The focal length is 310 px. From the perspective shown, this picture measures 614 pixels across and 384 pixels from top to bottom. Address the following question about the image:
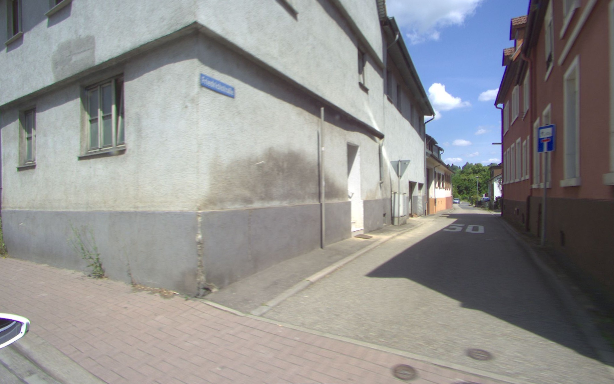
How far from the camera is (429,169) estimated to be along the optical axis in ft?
89.8

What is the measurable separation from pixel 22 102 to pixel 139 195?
15.9ft

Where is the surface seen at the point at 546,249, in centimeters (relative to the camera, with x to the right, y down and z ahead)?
(563, 117, 739)

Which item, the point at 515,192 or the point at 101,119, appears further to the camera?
the point at 515,192

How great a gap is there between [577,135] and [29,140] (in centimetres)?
1183

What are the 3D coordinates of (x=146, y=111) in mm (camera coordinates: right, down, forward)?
(-2327, -1202, 4553)

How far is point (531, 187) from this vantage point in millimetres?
11391

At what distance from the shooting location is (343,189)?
27.1ft

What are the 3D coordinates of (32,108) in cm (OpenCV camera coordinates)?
(-597, -187, 682)

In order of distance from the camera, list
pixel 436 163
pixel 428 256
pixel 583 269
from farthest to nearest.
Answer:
1. pixel 436 163
2. pixel 428 256
3. pixel 583 269

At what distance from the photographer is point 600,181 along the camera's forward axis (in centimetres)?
475

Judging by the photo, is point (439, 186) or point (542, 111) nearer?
point (542, 111)

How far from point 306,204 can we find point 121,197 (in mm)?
3272

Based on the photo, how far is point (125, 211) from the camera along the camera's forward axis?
4.78 metres

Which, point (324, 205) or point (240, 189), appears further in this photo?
point (324, 205)

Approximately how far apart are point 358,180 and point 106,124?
6504mm

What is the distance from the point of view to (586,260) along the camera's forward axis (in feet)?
17.1

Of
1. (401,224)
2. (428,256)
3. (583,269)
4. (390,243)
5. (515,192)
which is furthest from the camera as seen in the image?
(515,192)

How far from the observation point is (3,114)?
7.49m

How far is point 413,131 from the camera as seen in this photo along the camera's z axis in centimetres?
1835

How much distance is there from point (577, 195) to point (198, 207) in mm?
6843

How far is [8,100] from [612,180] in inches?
438

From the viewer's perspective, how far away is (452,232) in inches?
452
